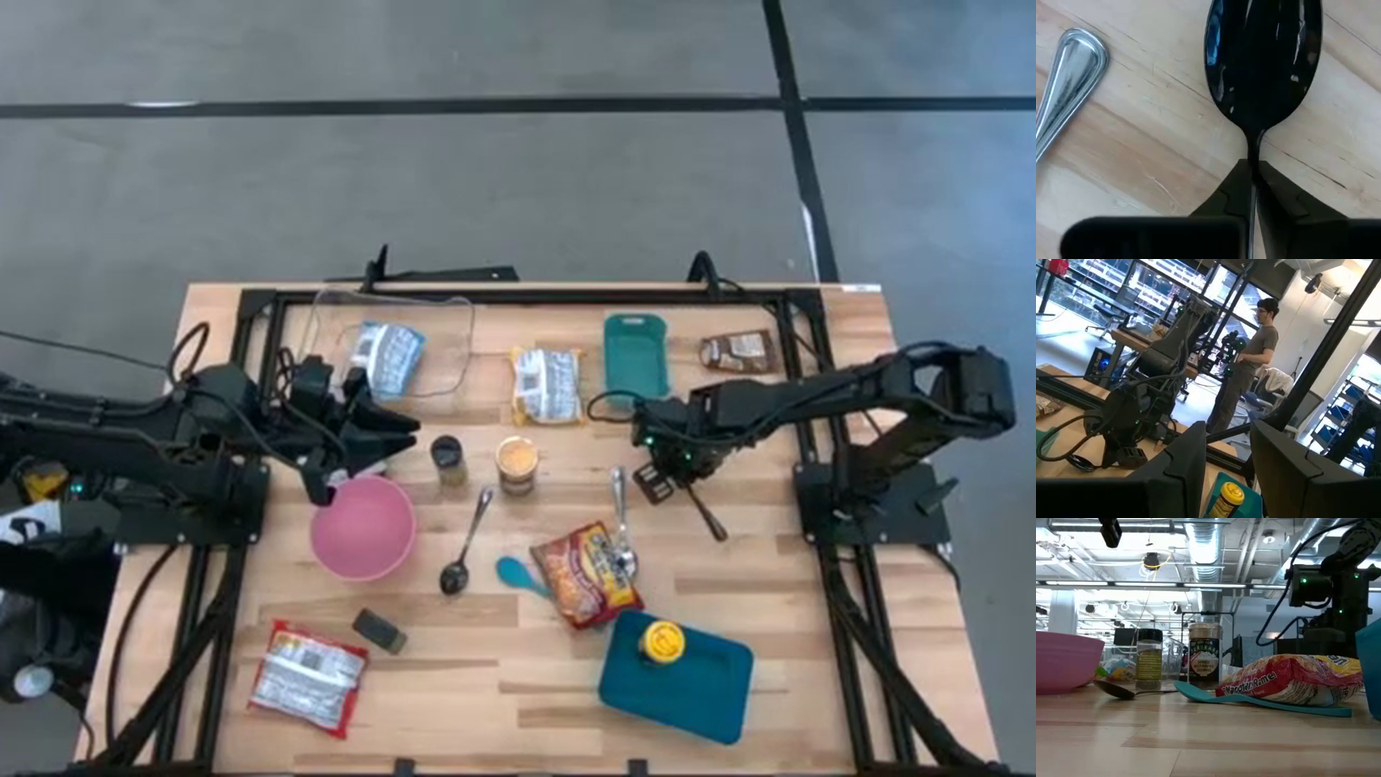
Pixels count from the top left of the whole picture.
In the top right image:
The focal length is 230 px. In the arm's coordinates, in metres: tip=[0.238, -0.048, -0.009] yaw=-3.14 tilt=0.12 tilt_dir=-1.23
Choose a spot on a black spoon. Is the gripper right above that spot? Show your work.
Black spoon: pixel (1262, 57)
Spot straight below the gripper: (1254, 166)
Offset right in the picture ≈ 0.001 m
Offset up in the picture ≈ 0.050 m
Picture right, in the arm's axes = (cos(yaw), sin(yaw)) = (cos(-3.14), sin(-3.14)) = (-1.000, -0.002)
Picture up, in the arm's axes = (-sin(yaw), cos(yaw)) = (0.002, -1.000)
Move = offset right × picture right + offset up × picture up = 0.001 × (-1.000, -0.002) + 0.050 × (0.002, -1.000) = (-0.001, -0.050) m
Target = tip + move = (0.238, -0.048) + (-0.001, -0.050) = (0.237, -0.098) m
Length of the move = √((-0.001)² + (-0.050)²) = 0.050 m
Lined up (within 0.02 m)? 0.050 ≥ 0.02, so no
